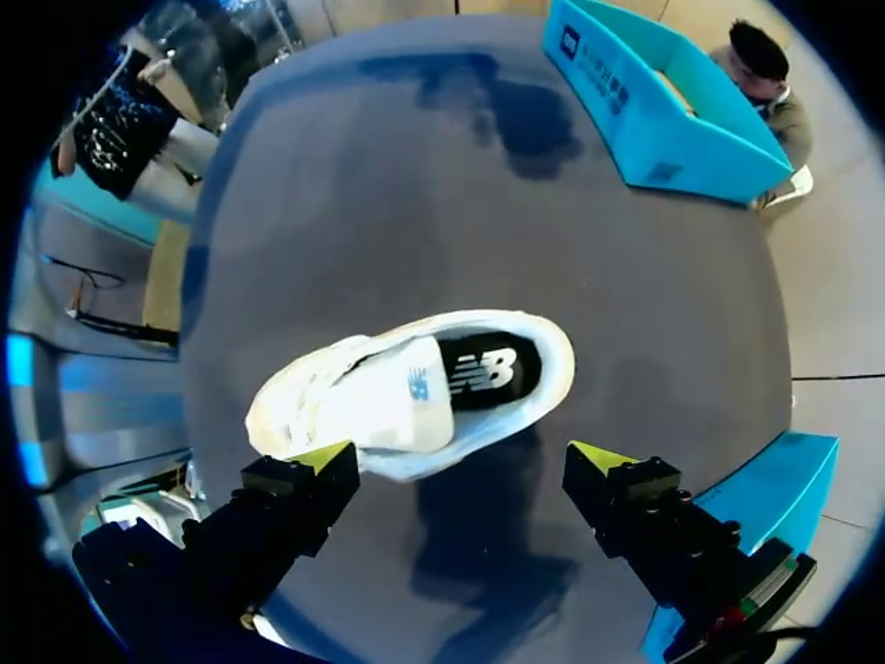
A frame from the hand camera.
(1) Is the shoe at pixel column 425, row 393 thinner than 0.2 metres across? Yes or no?
Solution: Yes.
(2) i want the shoe at pixel column 425, row 393 where the insole at pixel column 492, row 367 is. how far left/right, up/down and forward/back in camera terms?
Solution: Right 0.046 metres, up 0.011 metres, forward 0.054 metres.
